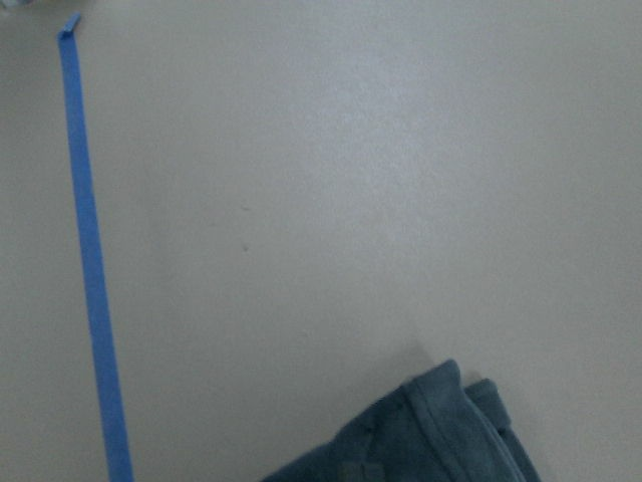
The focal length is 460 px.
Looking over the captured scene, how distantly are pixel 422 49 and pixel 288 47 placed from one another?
0.078m

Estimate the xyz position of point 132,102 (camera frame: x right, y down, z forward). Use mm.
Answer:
(-106, -76, 259)

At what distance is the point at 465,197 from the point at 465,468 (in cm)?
12.5

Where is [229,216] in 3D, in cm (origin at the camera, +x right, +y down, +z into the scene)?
(-4.7, -1.2, 23.5)

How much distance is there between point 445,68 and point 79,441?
26.2 cm

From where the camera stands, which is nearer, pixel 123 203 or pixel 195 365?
pixel 195 365

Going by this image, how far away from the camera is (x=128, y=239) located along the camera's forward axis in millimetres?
231

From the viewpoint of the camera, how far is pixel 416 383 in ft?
0.637

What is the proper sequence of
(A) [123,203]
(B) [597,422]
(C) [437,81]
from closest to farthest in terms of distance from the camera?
1. (B) [597,422]
2. (A) [123,203]
3. (C) [437,81]

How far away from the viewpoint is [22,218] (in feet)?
0.772

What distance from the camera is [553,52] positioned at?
268mm

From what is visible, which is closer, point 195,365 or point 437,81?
point 195,365

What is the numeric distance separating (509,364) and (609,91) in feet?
0.545

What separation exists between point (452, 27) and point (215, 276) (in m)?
0.200

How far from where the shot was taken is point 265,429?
0.655ft

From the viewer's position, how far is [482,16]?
0.912ft

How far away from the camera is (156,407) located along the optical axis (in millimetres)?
203

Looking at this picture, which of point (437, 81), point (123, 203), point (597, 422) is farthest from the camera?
point (437, 81)

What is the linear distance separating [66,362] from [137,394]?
0.121 feet

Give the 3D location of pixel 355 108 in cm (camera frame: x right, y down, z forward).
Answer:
(1.8, -7.2, 25.6)

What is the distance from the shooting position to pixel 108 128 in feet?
0.830

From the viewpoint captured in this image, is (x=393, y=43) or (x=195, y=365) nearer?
(x=195, y=365)

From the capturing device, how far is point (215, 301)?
219 mm
